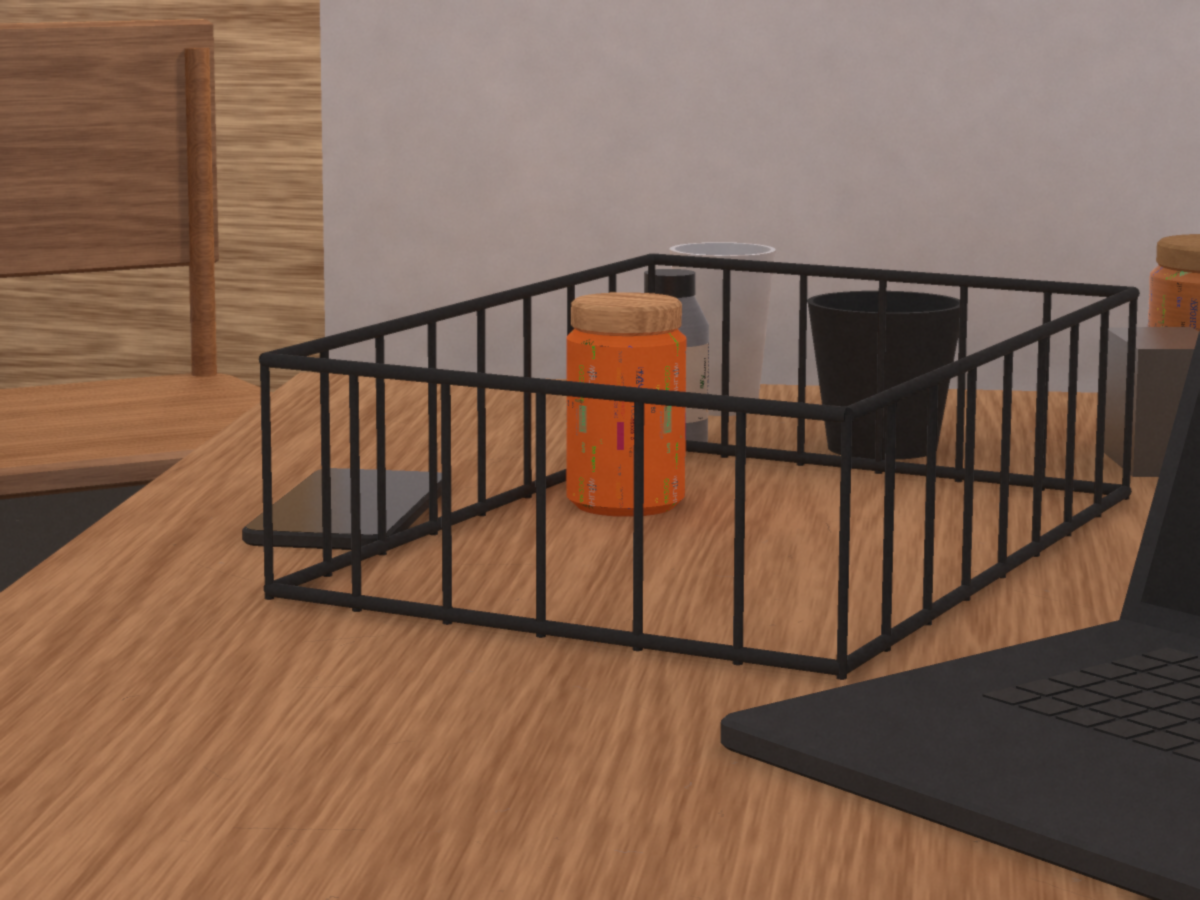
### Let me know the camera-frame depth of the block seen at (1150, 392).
I'd say 1.58 metres.

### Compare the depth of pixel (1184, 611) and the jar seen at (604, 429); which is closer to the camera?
Pixel (1184, 611) is closer.

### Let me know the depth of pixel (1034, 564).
1.39 metres, roughly.

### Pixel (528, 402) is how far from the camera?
I'd say 1.52 metres.

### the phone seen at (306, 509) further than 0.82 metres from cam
Yep.

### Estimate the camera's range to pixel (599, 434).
Its depth is about 1.48 metres.

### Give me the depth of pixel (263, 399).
Roughly 1.30 metres from the viewpoint.

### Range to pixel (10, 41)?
It's about 3.01 metres away.

